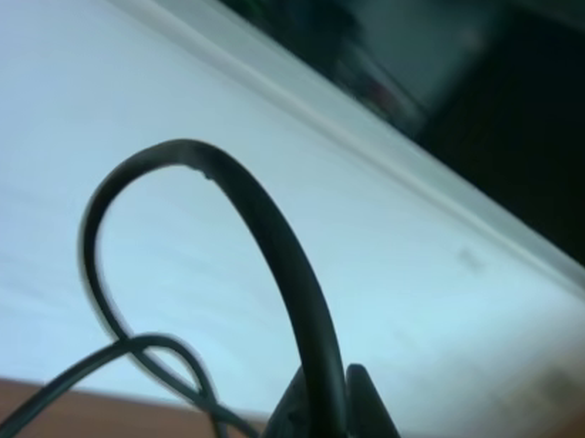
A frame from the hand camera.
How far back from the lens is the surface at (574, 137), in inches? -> About 23.3in.
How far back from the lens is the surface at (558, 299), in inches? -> About 23.9in.
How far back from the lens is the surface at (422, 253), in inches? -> About 19.1in.
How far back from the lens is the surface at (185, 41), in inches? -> About 12.4in.
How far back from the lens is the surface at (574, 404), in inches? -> About 33.1in.
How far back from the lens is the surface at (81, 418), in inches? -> About 18.6in.
